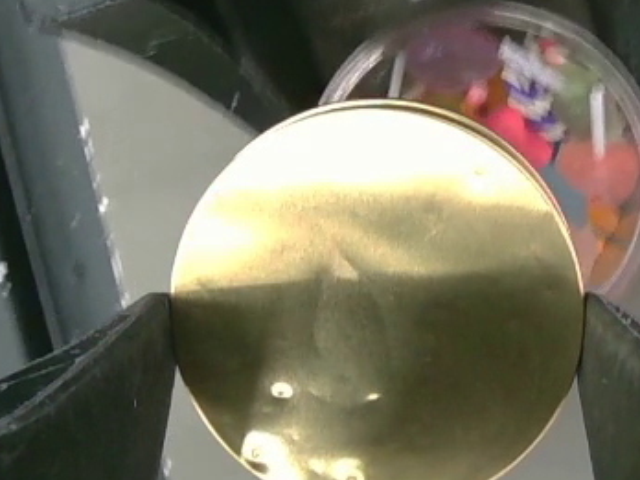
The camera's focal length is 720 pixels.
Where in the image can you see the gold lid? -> (x=363, y=230)
